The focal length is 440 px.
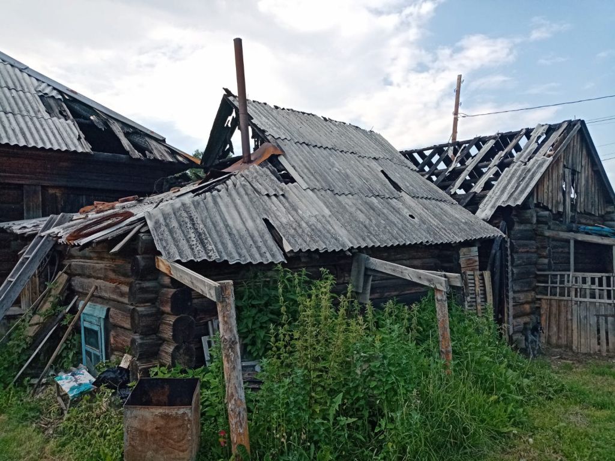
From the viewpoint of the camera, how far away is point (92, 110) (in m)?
10.9

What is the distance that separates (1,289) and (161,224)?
3.55 metres

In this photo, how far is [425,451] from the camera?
4.27 m

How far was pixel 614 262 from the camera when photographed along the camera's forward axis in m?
10.6

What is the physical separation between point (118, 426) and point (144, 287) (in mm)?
1603

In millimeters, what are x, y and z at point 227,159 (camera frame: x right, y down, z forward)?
(-1902, -1688, 10492)

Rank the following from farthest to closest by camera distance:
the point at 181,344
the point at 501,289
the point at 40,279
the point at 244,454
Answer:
the point at 501,289 > the point at 40,279 > the point at 181,344 > the point at 244,454

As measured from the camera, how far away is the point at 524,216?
10648mm

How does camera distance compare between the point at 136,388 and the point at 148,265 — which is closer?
the point at 136,388

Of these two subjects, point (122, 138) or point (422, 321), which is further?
point (122, 138)

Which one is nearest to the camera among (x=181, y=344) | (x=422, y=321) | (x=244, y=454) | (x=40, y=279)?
(x=244, y=454)

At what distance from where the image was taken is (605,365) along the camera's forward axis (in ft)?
29.0

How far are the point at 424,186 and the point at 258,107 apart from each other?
177 inches

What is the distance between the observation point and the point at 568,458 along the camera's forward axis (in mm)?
4730

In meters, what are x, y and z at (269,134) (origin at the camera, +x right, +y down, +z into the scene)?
(-0.78, -1.97, 9.09)

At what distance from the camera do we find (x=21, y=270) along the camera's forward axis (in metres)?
7.02

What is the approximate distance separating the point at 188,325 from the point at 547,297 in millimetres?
8964

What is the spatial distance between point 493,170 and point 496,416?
788 centimetres

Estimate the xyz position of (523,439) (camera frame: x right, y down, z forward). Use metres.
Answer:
(2.45, 2.37, 5.03)

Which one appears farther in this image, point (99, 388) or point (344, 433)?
point (99, 388)

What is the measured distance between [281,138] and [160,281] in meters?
4.65

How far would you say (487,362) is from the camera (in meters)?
5.96

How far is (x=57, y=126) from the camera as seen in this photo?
957cm
